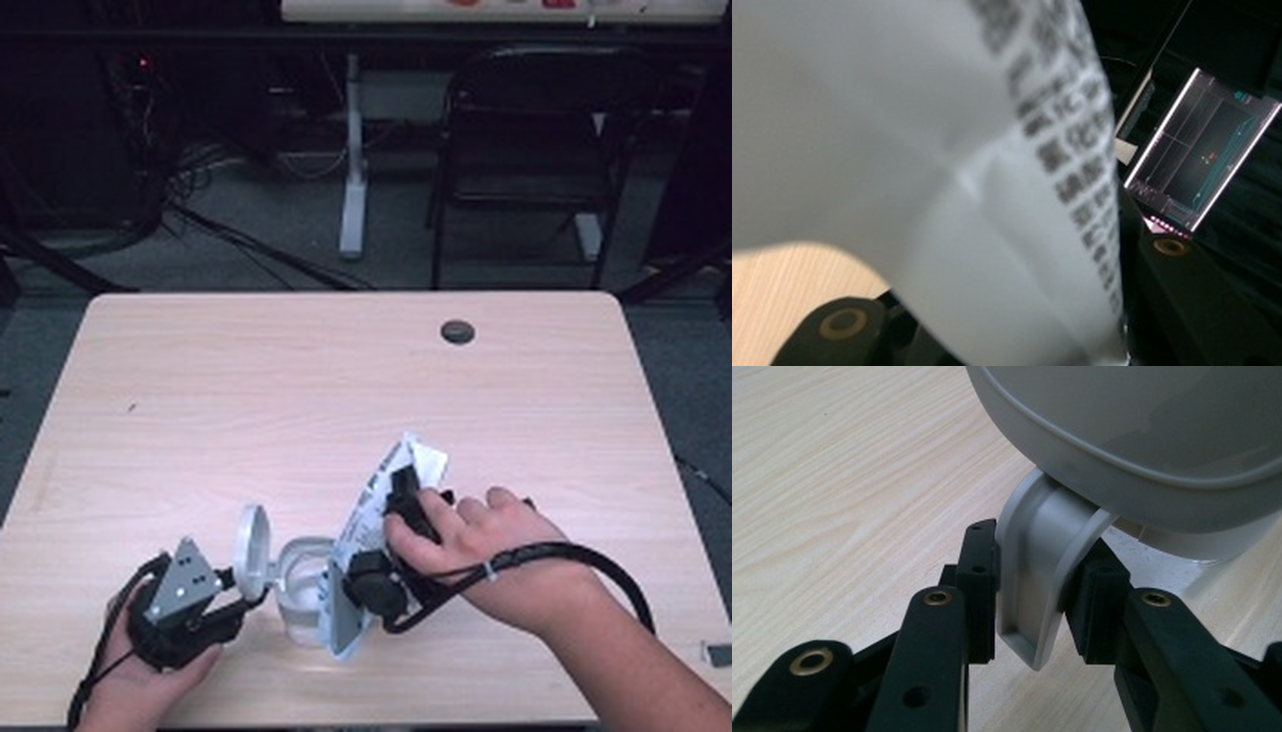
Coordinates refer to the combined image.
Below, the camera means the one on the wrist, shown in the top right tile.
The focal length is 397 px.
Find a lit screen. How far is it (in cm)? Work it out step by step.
Position in the image: (1204, 152)
Edges: (1158, 126), (1231, 177)
Size in pixels = √((1231 - 1158)² + (177 - 126)²) = 89 px
Actual size ≈ 33.1 cm
Depth = focal length × actual size / size in pixels = 397 × 33.1 / 89 = 147.6 cm
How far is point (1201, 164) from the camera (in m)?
1.454
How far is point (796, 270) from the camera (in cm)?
33.3
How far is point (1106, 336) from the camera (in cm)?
7.2
